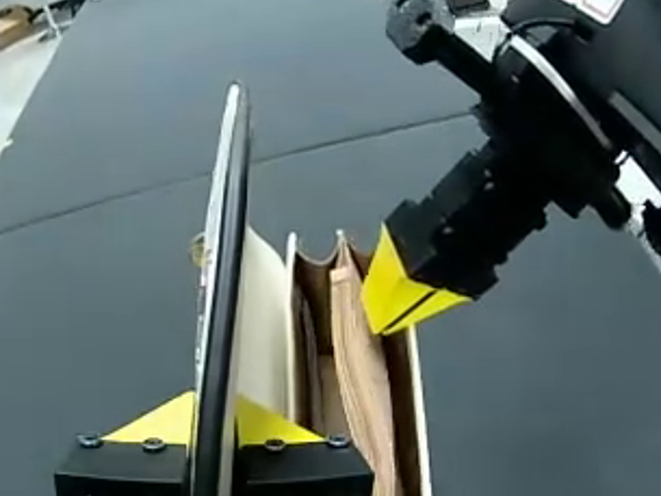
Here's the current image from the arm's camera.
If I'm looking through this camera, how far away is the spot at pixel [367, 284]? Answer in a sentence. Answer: Seen from the camera, the spot at pixel [367, 284] lies at a depth of 18.4cm.
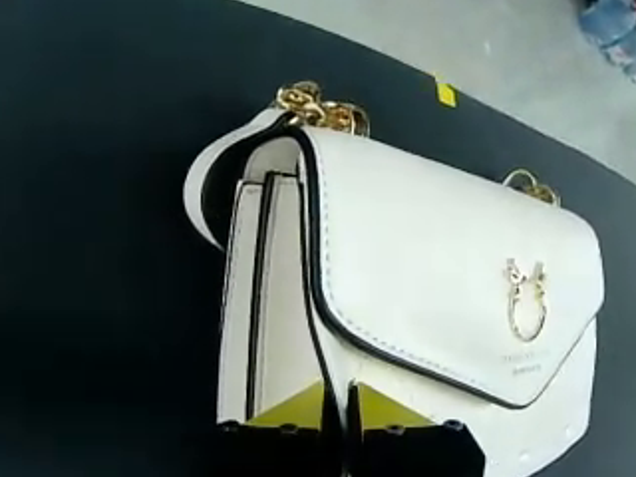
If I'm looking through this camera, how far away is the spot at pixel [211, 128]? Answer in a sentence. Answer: Seen from the camera, the spot at pixel [211, 128] lies at a depth of 17.5cm.
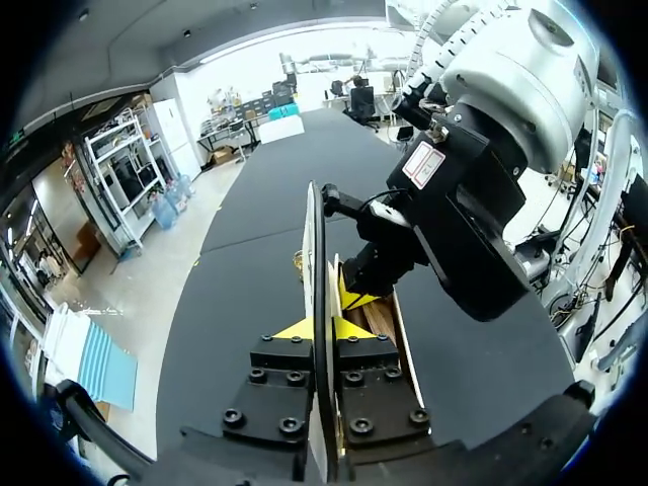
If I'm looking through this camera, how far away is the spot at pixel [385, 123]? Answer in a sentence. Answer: Seen from the camera, the spot at pixel [385, 123] lies at a depth of 441.5cm.
